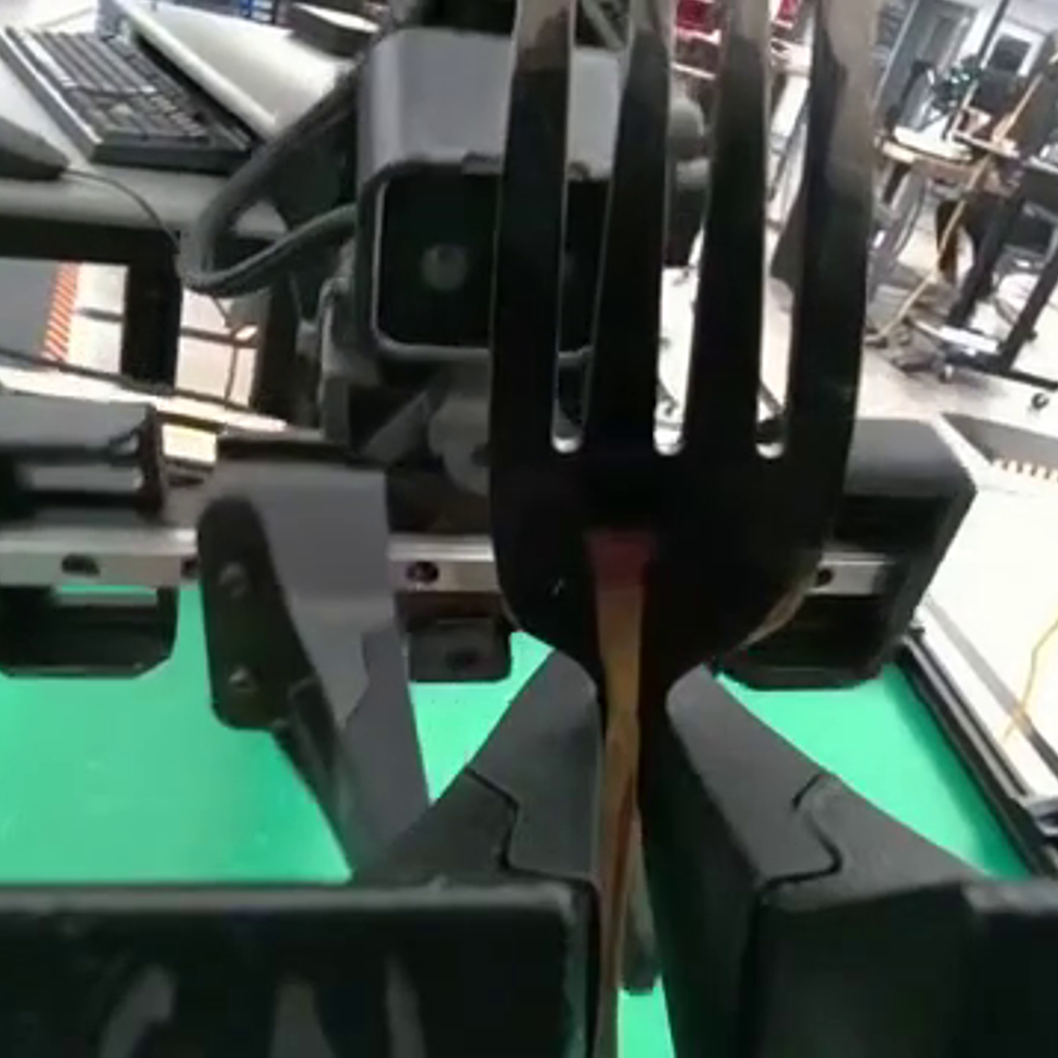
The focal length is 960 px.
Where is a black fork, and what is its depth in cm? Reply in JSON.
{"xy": [660, 542], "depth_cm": 9.4}
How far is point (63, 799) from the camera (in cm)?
37.6
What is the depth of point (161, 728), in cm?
42.0
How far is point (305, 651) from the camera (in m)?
0.158
